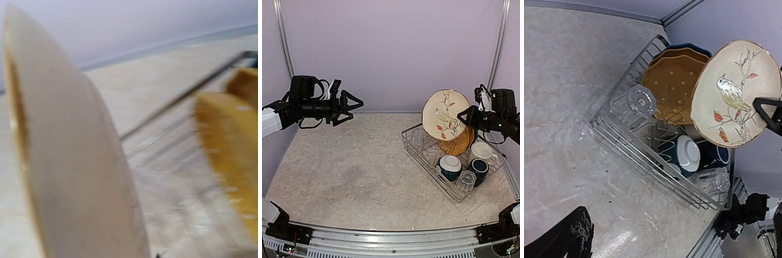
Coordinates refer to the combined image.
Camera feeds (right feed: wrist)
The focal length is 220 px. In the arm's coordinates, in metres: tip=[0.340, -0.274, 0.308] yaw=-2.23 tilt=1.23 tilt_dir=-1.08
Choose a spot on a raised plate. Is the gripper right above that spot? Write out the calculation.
Raised plate: pixel (737, 94)
Spot straight below the gripper: (537, 216)
Offset right in the picture ≈ 0.220 m
Offset up in the picture ≈ 0.227 m
Picture right, in the arm's axes = (cos(yaw), sin(yaw)) = (cos(-2.23), sin(-2.23)) = (-0.612, -0.790)
Picture up, in the arm's axes = (-sin(yaw), cos(yaw)) = (0.790, -0.612)
Move = offset right * picture right + offset up * picture up = 0.220 * (-0.612, -0.790) + 0.227 * (0.790, -0.612) = (0.045, -0.313) m
New position = tip + move = (0.340, -0.274) + (0.045, -0.313) = (0.385, -0.587) m
Distance to move = sqrt(0.045^2 + (-0.313)^2) = 0.316 m
Lined up (within 0.02 m)? 0.316 >= 0.02, so no
